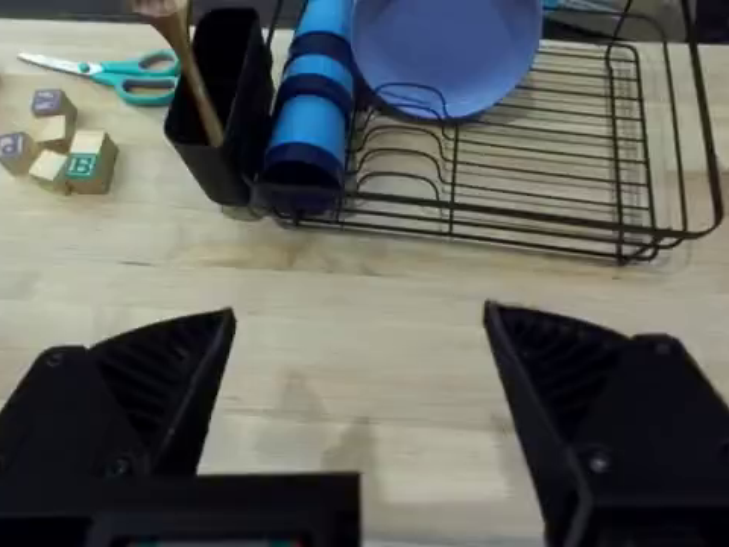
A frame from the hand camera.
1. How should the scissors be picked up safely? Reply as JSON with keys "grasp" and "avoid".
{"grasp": "teal handles", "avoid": "metal blades"}
2. Along the viewing direction, how far away is the point at [438, 287] (centimetres)?
53
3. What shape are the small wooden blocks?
Cubes
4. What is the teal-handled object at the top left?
A pair of scissors
